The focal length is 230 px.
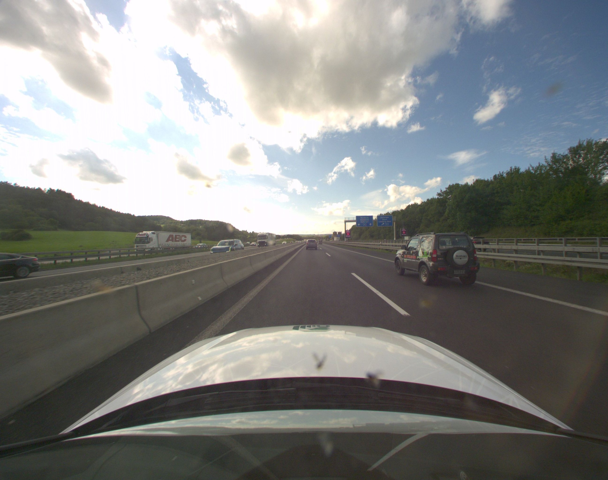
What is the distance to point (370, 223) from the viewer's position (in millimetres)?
73148

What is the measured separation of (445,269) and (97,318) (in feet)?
24.6

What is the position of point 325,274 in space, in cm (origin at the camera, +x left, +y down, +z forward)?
(-77, 159, 1033)

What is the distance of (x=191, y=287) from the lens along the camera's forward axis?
538 centimetres

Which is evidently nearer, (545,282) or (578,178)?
(545,282)

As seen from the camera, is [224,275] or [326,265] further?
[326,265]

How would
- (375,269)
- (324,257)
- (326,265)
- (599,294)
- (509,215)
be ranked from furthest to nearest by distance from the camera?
(509,215) > (324,257) > (326,265) > (375,269) > (599,294)

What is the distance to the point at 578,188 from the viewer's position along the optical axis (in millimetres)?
29016

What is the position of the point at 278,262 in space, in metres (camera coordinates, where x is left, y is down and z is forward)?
(2.07, 1.64, 15.60)

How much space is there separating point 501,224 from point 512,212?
4.17 meters

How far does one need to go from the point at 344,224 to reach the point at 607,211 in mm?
53844

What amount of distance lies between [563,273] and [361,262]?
9395 mm

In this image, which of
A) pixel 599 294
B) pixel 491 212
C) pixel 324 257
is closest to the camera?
pixel 599 294

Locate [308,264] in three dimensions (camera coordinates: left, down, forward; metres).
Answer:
(-0.01, 1.60, 14.31)

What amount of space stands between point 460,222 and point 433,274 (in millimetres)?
44573

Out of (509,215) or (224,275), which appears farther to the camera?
(509,215)

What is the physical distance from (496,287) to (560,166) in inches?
1632

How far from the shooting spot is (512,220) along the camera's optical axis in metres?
37.2

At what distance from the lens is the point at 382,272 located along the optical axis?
10.6 metres

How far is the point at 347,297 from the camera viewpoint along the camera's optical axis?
5976mm

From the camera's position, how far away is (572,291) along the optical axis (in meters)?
6.29

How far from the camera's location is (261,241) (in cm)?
6032

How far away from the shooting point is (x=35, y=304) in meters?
3.26
